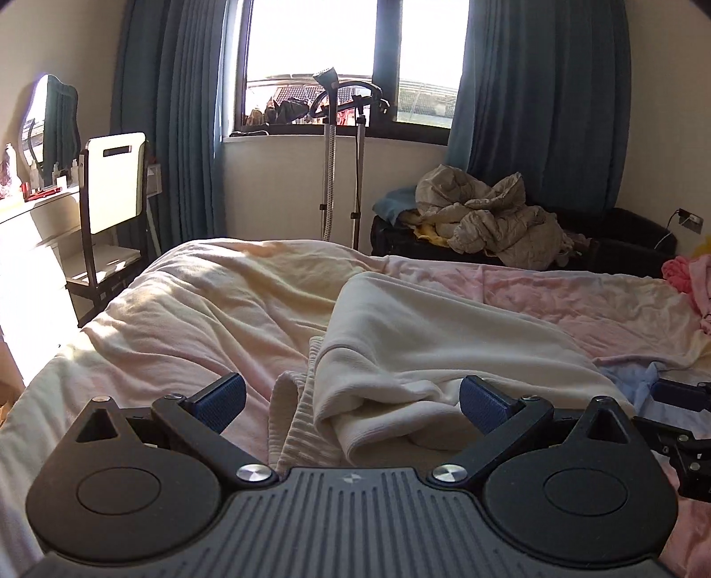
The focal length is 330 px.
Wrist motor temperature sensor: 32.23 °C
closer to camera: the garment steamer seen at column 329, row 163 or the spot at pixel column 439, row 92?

the garment steamer seen at column 329, row 163

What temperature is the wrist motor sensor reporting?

32.23 °C

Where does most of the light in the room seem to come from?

Daylight from the window

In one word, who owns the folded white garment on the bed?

I can't tell who owns it from a photo.

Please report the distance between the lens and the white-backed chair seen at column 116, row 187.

3.1 ft

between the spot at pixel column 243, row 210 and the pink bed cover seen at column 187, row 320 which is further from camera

the spot at pixel column 243, row 210

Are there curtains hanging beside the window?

Yes, there are curtains hanging on both sides of the window.

